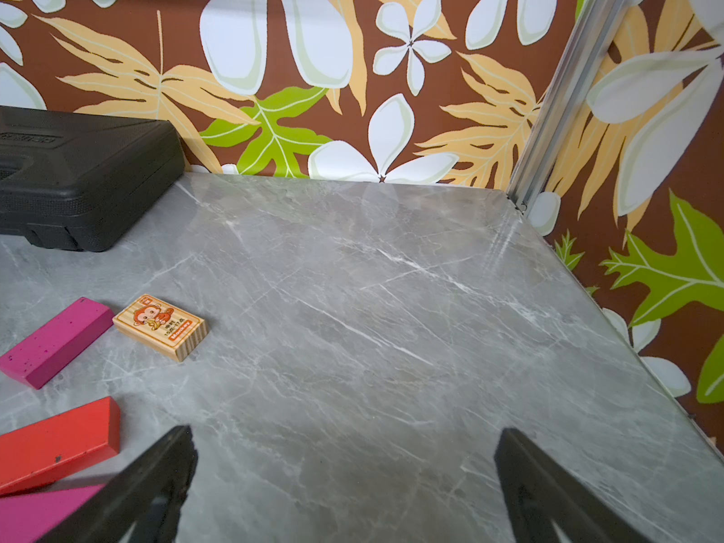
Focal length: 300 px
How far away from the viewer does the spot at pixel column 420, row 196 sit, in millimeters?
434 millimeters
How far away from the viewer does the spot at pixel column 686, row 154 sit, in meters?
0.293 meters
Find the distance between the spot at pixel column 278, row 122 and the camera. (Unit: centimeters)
42.7 centimeters
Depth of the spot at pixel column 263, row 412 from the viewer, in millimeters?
195 millimeters
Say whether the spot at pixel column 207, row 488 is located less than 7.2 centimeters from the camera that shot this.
no
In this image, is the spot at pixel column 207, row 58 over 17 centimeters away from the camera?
yes
